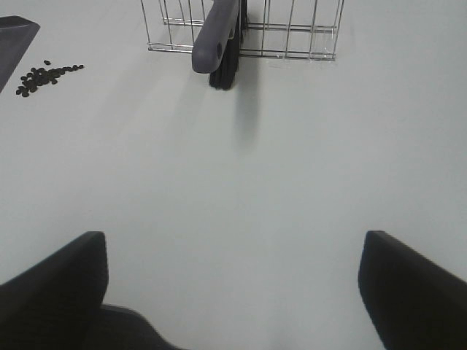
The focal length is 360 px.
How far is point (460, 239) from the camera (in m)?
0.378
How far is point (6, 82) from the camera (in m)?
0.545
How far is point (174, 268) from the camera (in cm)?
36.2
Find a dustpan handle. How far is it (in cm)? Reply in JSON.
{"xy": [220, 23], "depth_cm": 39.1}
